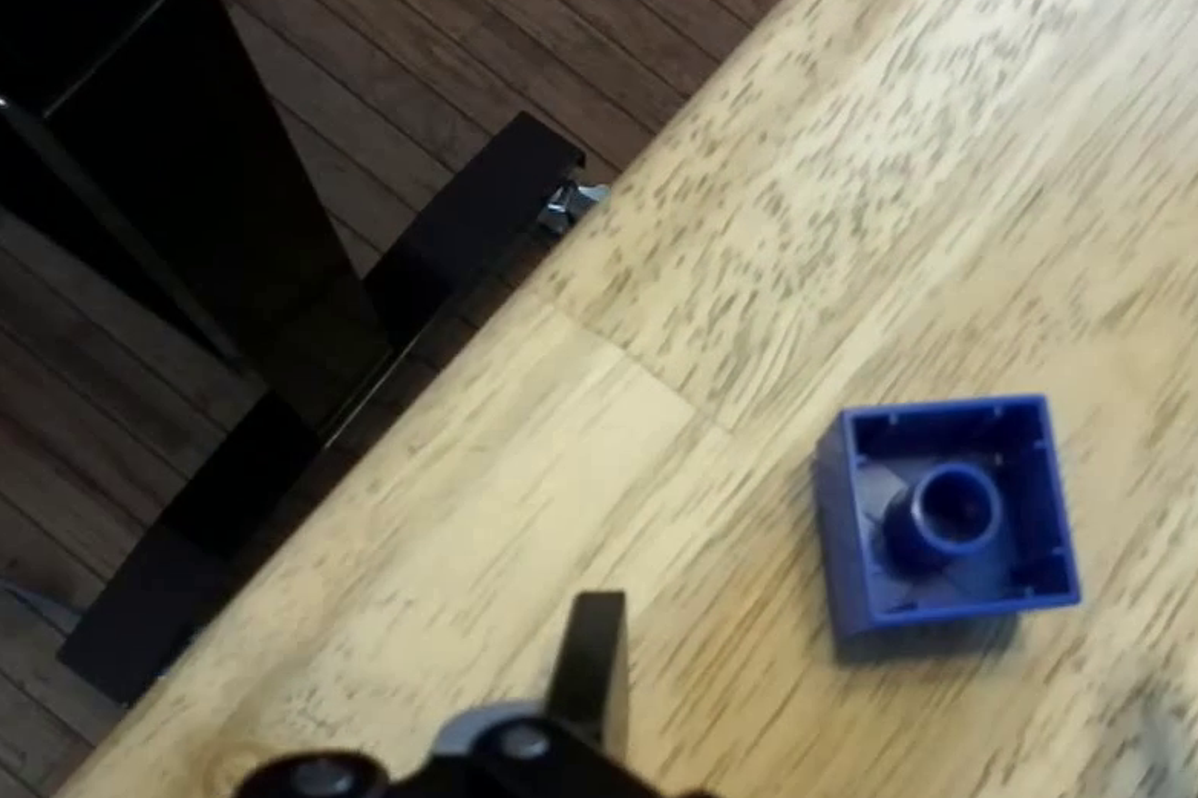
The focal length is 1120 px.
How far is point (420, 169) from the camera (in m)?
1.115
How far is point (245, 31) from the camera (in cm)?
112.0
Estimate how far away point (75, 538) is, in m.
1.034
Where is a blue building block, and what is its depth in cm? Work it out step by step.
Position in the image: (944, 524)
Edges: (926, 404), (957, 617)
Size in the image = sqrt((957 - 926)**2 + (617 - 404)**2) = 215 px
Actual size ~ 3.3 cm
Distance from the camera = focal length * actual size / size in the image = 1120 * 3.3 / 215 = 17.2 cm
